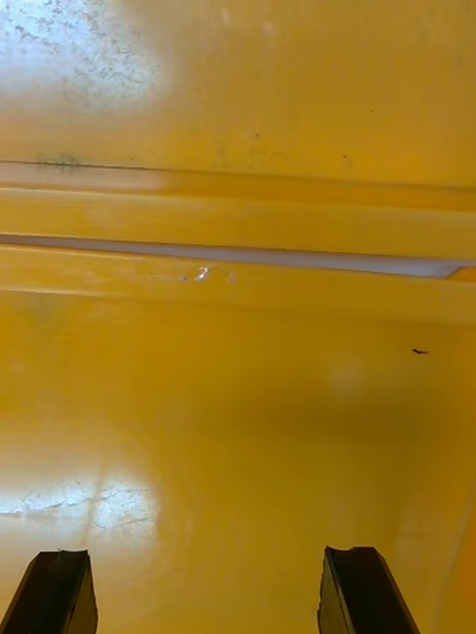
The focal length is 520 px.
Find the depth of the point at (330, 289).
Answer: 16.7 cm
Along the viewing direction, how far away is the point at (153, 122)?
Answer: 20.7 cm
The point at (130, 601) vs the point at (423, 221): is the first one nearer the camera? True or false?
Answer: false
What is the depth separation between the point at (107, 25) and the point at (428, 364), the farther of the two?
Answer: 5.4 cm
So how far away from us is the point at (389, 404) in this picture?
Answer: 25.5 cm
